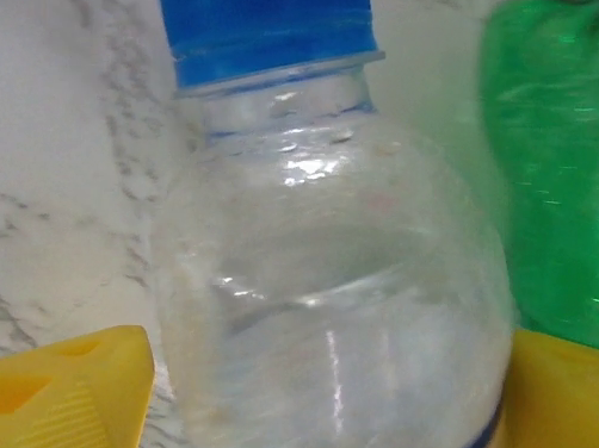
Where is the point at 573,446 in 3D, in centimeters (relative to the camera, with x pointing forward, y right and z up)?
(6.7, 4.0, -3.2)

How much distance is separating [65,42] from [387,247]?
0.070 metres

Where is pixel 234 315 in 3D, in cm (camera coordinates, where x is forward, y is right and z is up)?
(7.5, -1.0, -1.4)

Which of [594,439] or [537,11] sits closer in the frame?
[594,439]

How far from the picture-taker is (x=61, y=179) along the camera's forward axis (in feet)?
0.305

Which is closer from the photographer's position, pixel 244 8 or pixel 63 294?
pixel 244 8

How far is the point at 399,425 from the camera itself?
0.070 metres

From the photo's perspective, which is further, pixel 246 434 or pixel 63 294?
pixel 63 294

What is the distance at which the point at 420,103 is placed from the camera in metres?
0.111

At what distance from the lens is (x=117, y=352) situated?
0.276ft

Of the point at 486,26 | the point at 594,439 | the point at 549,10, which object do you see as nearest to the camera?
the point at 594,439

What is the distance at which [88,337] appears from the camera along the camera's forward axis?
8.8 centimetres

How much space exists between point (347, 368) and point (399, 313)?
0.012 metres

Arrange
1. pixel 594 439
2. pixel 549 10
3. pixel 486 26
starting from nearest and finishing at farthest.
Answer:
pixel 594 439 < pixel 549 10 < pixel 486 26

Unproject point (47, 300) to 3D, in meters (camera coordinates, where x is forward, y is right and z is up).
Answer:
(0.098, -0.052, -0.016)

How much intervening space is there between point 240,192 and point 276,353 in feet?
0.089

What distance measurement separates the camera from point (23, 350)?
0.327 feet

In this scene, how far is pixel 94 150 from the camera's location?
0.306ft

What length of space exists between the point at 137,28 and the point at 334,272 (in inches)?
2.38

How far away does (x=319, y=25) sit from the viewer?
0.234 feet

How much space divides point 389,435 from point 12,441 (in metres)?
0.050

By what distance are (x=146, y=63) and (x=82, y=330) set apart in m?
0.058

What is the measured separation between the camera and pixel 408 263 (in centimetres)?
7.5
